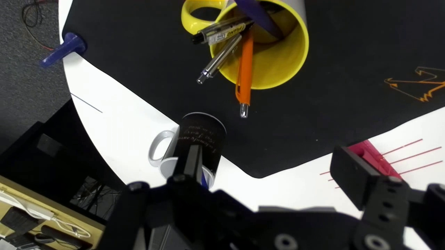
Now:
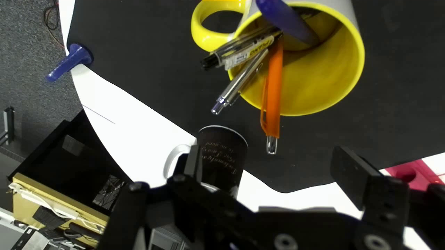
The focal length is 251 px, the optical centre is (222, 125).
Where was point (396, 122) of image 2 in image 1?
[346, 106]
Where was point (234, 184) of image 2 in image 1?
[213, 161]
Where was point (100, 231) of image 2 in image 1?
[77, 233]
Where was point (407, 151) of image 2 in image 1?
[357, 132]
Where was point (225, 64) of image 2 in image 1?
[209, 40]
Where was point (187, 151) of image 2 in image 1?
[171, 137]
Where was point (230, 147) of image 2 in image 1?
[210, 130]
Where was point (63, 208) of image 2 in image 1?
[37, 208]
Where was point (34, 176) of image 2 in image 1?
[7, 175]
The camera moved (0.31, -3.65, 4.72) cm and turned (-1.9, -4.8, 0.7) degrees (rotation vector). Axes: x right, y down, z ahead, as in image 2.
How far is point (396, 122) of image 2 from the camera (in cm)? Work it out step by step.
In image 1: (346, 106)
Lens distortion: small
With the camera's turn undone = (346, 106) rotated by (1.9, 4.8, -0.7) degrees = (374, 95)
Shift in y = 95 − 122 = -27 px
Pixels from centre = 95 − 125 = -30 px
Depth = (focal length × move down − pixels from centre × move ahead) / shift = (251 × (-3.65) − (-30) × 4.72) / (-27) = (-916.15 − (-141.6)) / (-27) = -774.55 / (-27) = 28.7 cm
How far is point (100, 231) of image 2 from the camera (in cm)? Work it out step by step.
In image 1: (77, 233)
Lens distortion: small
With the camera's turn undone = (77, 233) rotated by (1.9, 4.8, -0.7) degrees = (107, 220)
Shift in y = 220 − 231 = -11 px
Pixels from centre = 220 − 125 = 95 px
Depth = (focal length × move down − pixels from centre × move ahead) / shift = (251 × (-3.65) − 95 × 4.72) / (-11) = (-916.15 − 448.4) / (-11) = -1364.55 / (-11) = 124.0 cm
